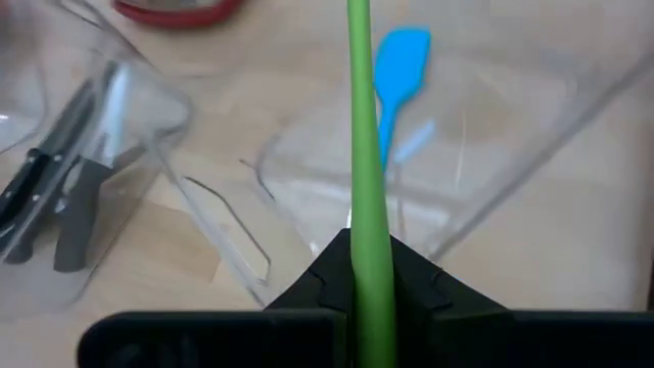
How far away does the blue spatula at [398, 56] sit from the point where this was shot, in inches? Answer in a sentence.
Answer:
Measured from the camera, the blue spatula at [398, 56] is 10.5 in away.
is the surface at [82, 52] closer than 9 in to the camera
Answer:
no
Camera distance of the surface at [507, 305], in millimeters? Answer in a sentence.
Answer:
From the lens, the surface at [507, 305] is about 214 mm away.
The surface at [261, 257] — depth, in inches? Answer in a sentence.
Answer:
The camera sees the surface at [261, 257] at a depth of 10.4 in.
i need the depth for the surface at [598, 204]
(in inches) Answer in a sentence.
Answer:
Along the camera's viewing axis, the surface at [598, 204] is 8.4 in out.
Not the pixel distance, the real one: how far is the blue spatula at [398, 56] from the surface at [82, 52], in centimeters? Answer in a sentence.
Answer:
From the blue spatula at [398, 56] to the surface at [82, 52] it is 35.5 cm.
